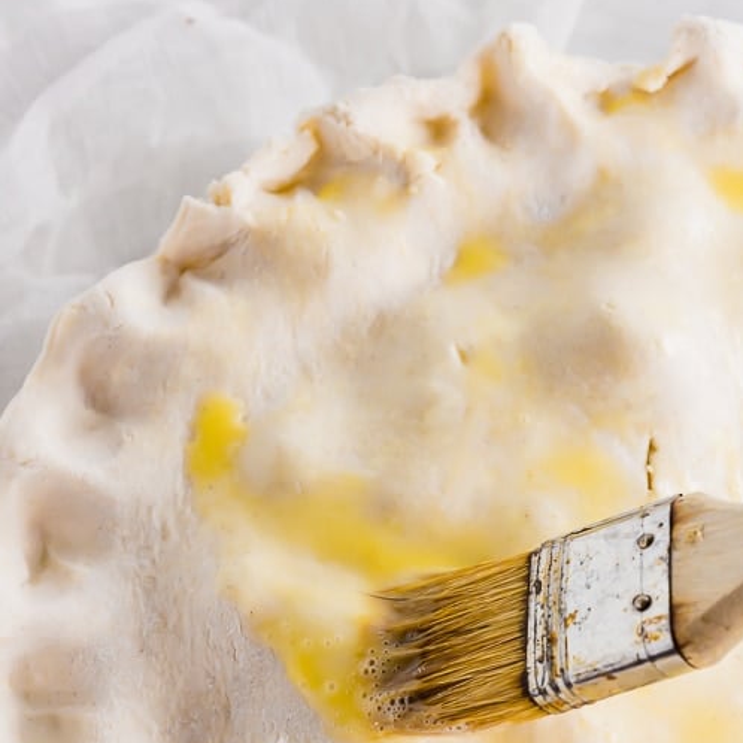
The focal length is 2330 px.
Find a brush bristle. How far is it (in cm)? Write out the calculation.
Location: (454, 652)
Edges: (388, 730), (528, 558)
Size in the image = √((528 − 388)² + (730 − 558)²) = 222 px
Actual size ≈ 4.0 cm
Depth = focal length × actual size / size in the image = 2330 × 4.0 / 222 = 42.0 cm
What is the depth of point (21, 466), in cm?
46.2
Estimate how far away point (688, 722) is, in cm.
44.1
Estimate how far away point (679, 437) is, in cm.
45.2
